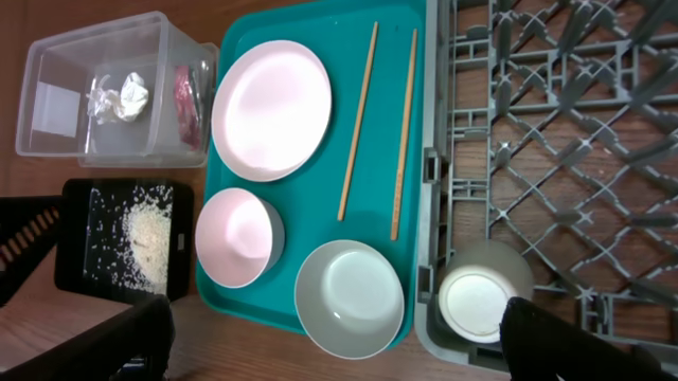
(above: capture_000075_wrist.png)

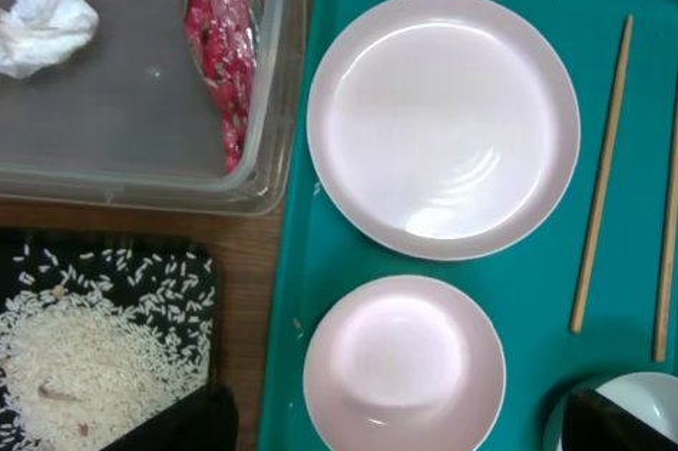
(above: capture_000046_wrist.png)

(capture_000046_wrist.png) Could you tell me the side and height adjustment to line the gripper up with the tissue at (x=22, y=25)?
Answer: 9.0 inches left and 2.7 inches up.
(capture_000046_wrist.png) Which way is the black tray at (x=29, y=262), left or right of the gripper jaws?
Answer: Going by the photo, left.
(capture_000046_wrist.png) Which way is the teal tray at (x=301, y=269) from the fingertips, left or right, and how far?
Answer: Best guess: 2.7 inches left.
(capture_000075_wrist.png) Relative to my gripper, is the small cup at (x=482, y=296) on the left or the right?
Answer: It's right for the small cup at (x=482, y=296).
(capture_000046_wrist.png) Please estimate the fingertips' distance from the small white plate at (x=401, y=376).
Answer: I estimate 9.0 inches.
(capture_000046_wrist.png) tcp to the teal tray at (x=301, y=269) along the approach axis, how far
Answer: That'd be 8.1 inches.
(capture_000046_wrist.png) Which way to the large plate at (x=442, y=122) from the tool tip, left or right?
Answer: For the large plate at (x=442, y=122), it's right.
